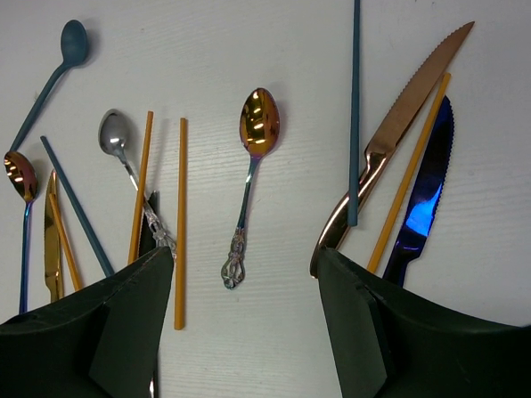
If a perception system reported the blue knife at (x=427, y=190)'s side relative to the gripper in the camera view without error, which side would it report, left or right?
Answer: right
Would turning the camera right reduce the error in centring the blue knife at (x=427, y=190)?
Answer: yes
